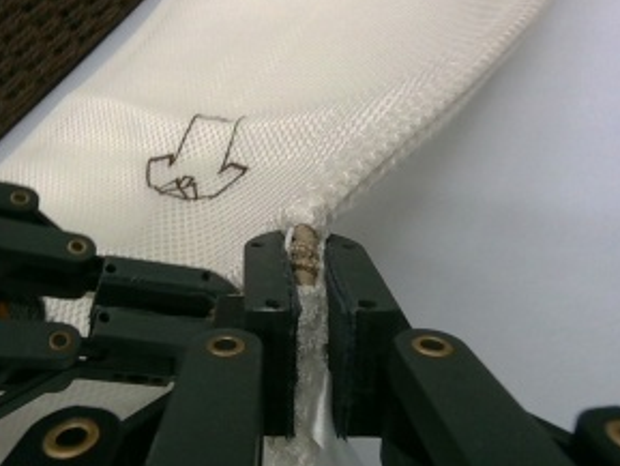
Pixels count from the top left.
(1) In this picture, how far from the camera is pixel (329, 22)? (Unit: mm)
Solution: 305 mm
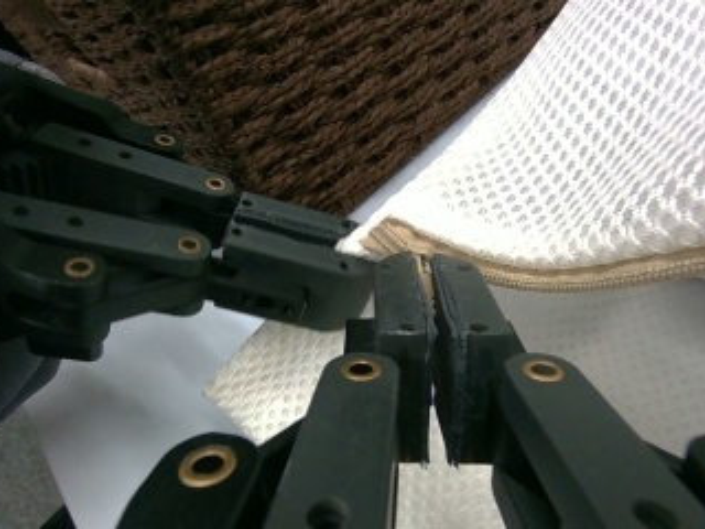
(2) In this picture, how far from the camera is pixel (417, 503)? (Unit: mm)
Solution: 127 mm
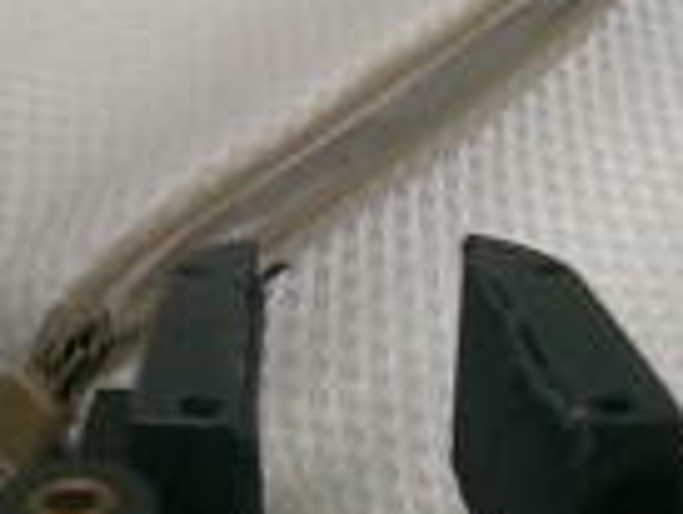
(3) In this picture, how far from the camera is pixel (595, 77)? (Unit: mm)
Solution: 174 mm
